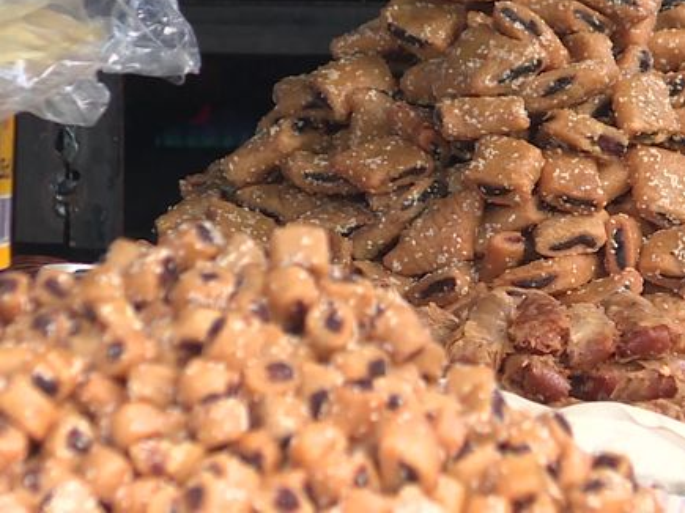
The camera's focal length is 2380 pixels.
Operator: Compare the depth of the crumbly pastry piece seen at column 566, row 85 and point column 5, row 365. Which is farther? Answer in a sentence.
Robot: Of the crumbly pastry piece seen at column 566, row 85 and point column 5, row 365, the more distant from the viewpoint is the crumbly pastry piece seen at column 566, row 85.
Operator: Estimate the camera's range to point column 136, row 161. No need to be exact. Answer in a sentence.
Robot: The distance from the camera to point column 136, row 161 is 153 cm.
Operator: I'd like the distance from the camera to point column 311, row 367. No need to be exact. Answer in a sentence.
Robot: Relative to the camera, point column 311, row 367 sits at a depth of 77 cm.
